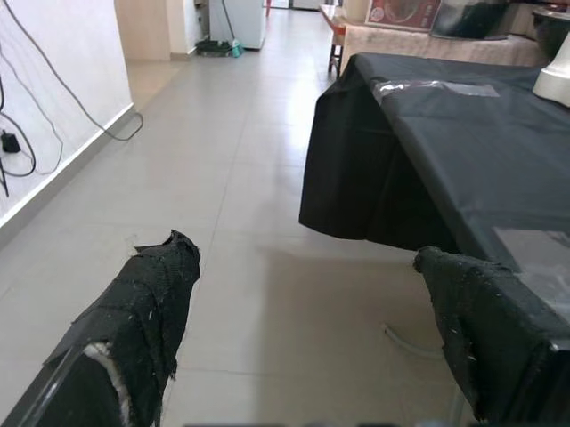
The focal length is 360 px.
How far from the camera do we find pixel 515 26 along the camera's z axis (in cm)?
103.4

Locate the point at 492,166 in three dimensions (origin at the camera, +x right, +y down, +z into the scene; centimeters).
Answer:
(20.6, -5.2, 36.9)

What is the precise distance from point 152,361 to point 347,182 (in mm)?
892

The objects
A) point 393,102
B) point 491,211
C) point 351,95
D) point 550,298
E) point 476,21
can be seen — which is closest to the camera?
point 550,298

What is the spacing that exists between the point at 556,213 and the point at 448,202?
0.298 feet

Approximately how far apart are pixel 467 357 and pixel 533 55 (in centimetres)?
111.7

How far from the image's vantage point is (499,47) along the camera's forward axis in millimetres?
1016

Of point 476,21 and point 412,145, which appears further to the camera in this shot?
point 476,21

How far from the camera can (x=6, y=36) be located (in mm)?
1098

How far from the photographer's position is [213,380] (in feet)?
2.77

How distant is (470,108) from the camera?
0.50 metres

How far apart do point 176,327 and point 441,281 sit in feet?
0.21

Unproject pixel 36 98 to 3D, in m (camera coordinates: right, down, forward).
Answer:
(-0.875, -0.412, 1.237)

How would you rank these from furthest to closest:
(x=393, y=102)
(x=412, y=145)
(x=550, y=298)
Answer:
(x=393, y=102) > (x=412, y=145) > (x=550, y=298)

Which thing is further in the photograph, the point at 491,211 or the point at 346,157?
the point at 346,157

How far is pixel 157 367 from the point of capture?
0.242ft

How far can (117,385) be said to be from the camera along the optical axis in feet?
0.20

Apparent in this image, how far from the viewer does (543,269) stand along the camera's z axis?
249mm

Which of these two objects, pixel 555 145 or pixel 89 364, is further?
pixel 555 145

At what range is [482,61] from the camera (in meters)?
1.04

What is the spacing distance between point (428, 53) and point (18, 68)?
127.3cm

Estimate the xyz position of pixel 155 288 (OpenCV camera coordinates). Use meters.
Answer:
(-0.028, 0.015, 0.074)

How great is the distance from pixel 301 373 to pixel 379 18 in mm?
986
